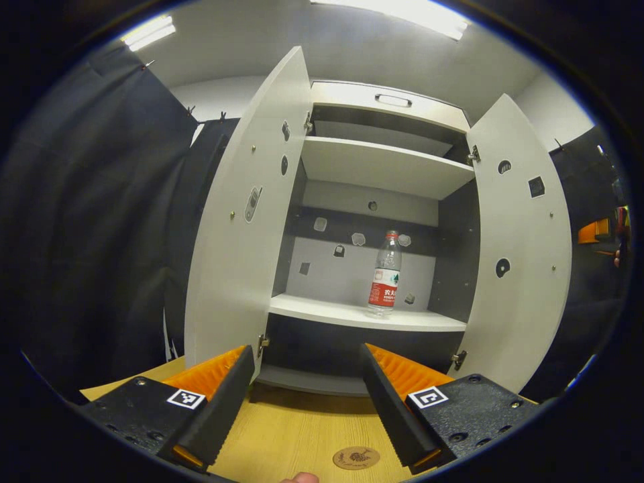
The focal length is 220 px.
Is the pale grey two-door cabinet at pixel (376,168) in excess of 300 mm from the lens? yes
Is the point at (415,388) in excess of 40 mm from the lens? yes
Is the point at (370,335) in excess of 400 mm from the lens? yes
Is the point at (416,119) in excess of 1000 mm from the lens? no
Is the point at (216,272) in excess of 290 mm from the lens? no
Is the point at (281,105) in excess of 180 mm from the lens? yes
